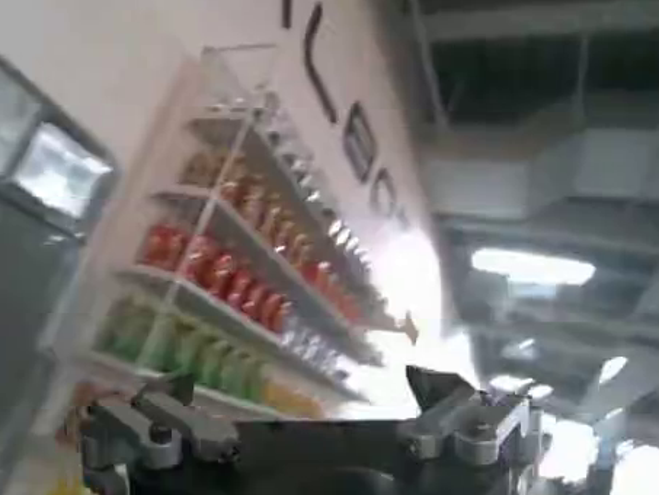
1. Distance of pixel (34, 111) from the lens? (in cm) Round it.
51 cm.
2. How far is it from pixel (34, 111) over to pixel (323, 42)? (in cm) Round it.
265 cm.
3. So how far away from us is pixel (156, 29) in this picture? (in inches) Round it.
68 in.
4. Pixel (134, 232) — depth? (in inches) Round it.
67 in.
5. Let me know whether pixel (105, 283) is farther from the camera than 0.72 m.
Yes.
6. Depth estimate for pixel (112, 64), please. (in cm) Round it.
157 cm.
